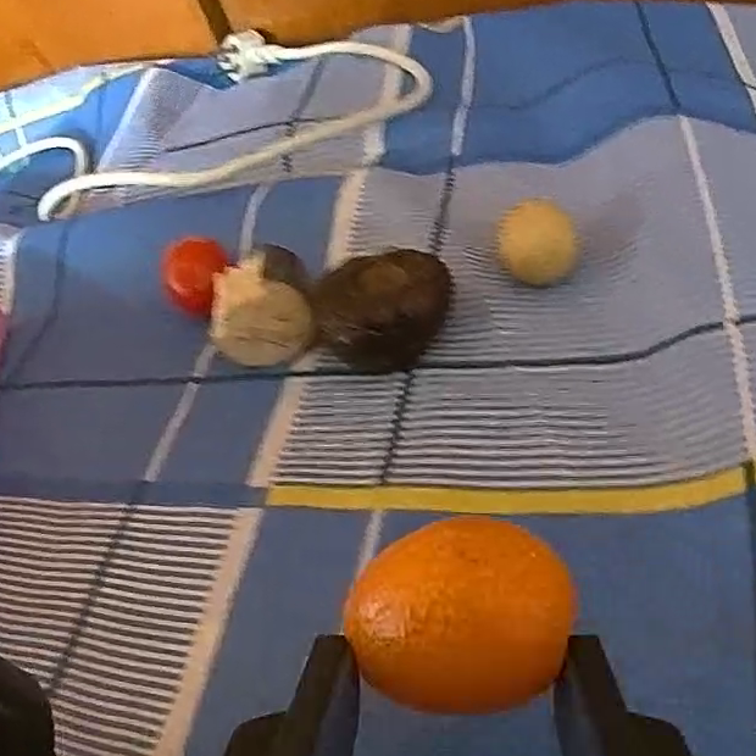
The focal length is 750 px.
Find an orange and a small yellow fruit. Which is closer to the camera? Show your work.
Orange: pixel (460, 613), depth ≈ 10.8 cm
Small yellow fruit: pixel (534, 233), depth ≈ 21.8 cm
Depths: 10.8 < 21.8
Closer: orange
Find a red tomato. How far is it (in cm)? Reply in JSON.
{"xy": [189, 266], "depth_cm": 24.8}
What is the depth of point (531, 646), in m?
0.108
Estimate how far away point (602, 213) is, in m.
0.236
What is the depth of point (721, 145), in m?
0.234
